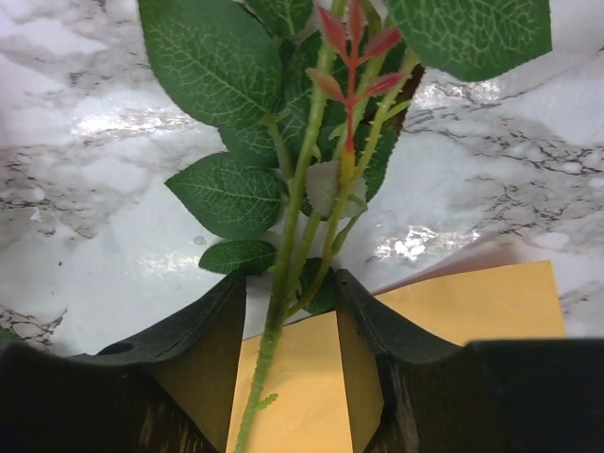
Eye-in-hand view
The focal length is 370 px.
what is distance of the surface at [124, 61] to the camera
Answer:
12.5 cm
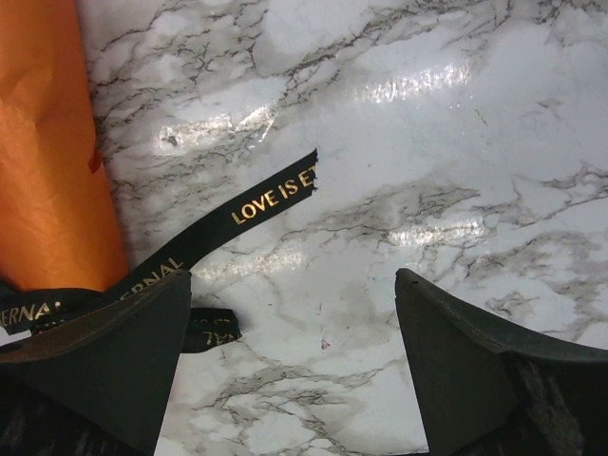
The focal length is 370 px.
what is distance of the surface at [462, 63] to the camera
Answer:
22.6 cm
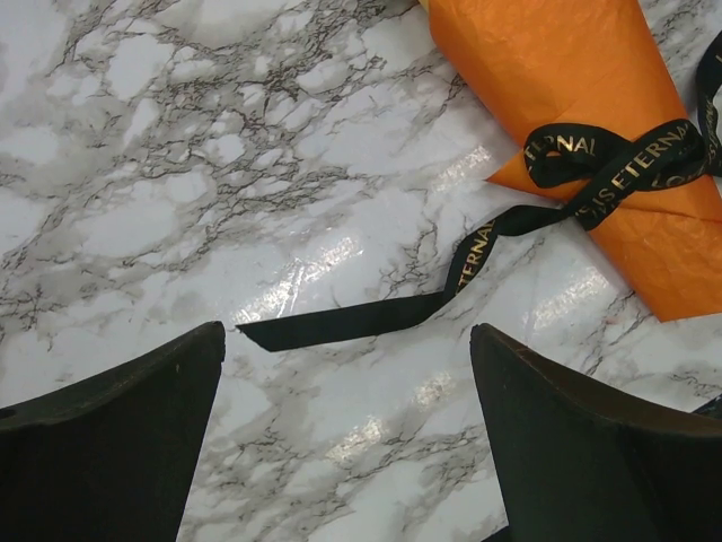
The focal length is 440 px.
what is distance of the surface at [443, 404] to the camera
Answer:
33.5 cm
